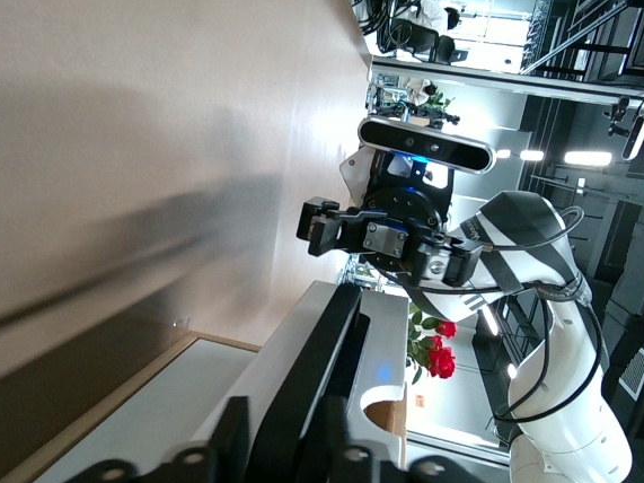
Could you estimate how far the spot at (158, 324) is from the camera in inches? Digits only.

13.8

Farther one, the spot at (232, 224) or the spot at (308, 183)?

spot at (308, 183)

What's the z-distance of the spot at (544, 420) from the camera in inches? Digits only.

21.1

What's farther from the viewpoint: the spot at (561, 90) or the spot at (3, 411)?

spot at (561, 90)

